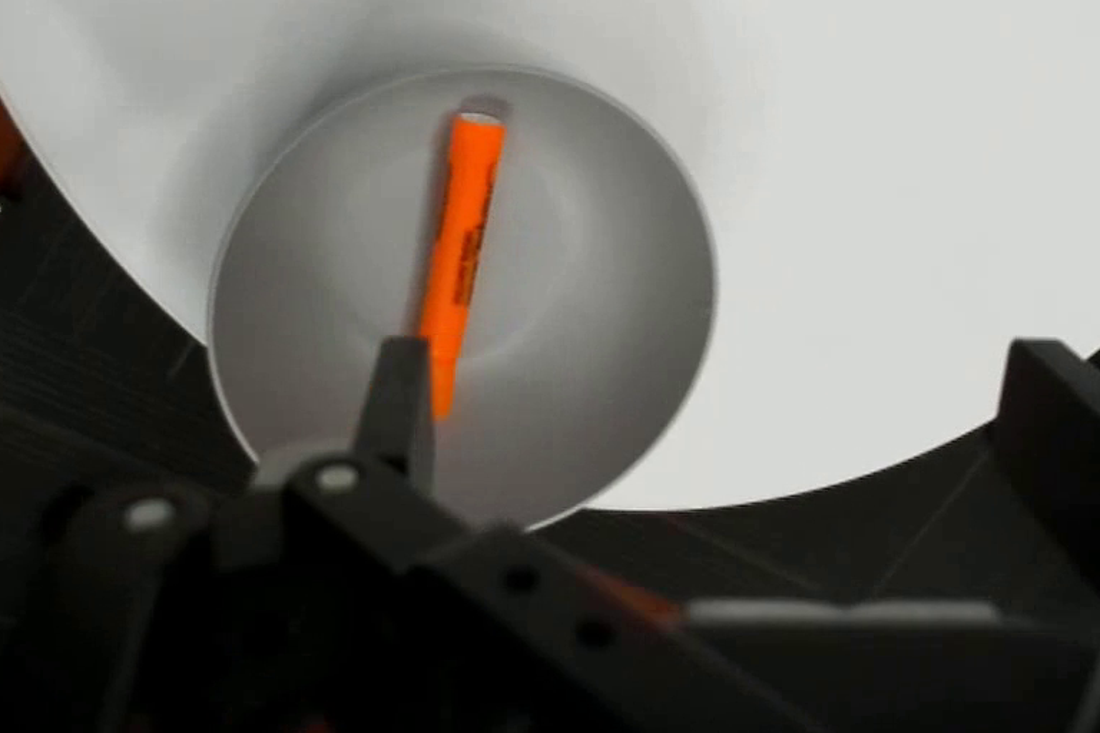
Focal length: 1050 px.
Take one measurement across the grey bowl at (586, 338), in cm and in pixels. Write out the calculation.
Actual size ≈ 16.4 cm
Opposite edges: (238, 217), (701, 354)
Apparent size = √((701 - 238)² + (354 - 217)²) = 483 px
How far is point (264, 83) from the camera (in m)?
0.362
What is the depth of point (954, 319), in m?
0.475
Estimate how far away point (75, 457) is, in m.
1.244
